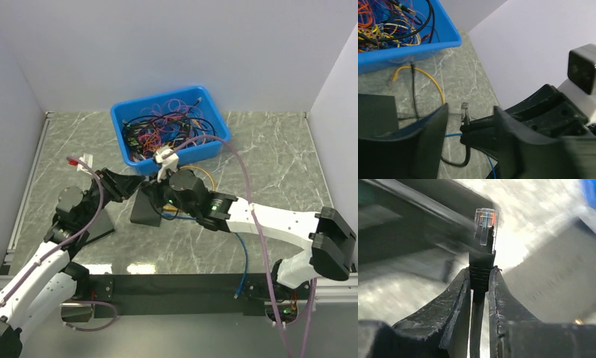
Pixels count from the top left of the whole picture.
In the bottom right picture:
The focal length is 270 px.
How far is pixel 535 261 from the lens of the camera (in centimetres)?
33.7

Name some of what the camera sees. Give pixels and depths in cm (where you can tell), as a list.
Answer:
- cable (476, 346)
- switch (573, 275): 31.9 cm
- plug (485, 225): 13.0 cm

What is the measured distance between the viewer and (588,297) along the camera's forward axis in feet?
1.011

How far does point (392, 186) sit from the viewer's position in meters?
0.097

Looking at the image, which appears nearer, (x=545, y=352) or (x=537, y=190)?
(x=545, y=352)

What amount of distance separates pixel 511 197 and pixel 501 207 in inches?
0.91

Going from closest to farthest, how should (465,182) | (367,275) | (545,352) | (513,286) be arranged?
(545,352), (367,275), (513,286), (465,182)

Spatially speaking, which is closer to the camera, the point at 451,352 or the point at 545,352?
the point at 545,352

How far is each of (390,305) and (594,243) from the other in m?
0.299

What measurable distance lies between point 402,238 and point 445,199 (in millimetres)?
40

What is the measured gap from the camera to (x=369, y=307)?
421 mm

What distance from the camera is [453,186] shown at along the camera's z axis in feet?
0.460

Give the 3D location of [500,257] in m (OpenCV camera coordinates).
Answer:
(0.034, -0.016, 0.381)

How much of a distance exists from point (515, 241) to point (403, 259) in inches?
11.31

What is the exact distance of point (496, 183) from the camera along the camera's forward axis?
41.8cm

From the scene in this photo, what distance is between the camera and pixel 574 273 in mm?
320

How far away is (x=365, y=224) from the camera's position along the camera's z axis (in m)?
0.103

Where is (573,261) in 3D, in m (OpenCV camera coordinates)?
(0.118, -0.008, 0.324)
